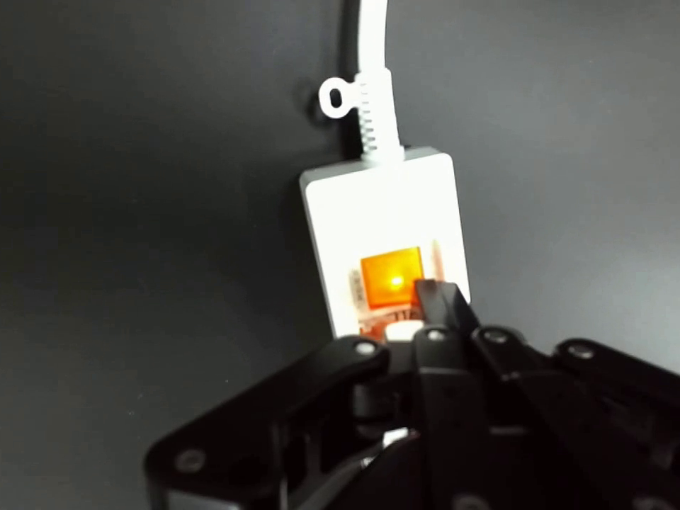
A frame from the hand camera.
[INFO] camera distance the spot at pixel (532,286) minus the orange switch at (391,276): 48 mm
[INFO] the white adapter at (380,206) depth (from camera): 171 mm
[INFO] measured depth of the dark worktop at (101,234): 195 mm
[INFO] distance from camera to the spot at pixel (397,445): 93 mm
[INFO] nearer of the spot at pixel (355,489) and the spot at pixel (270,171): the spot at pixel (355,489)
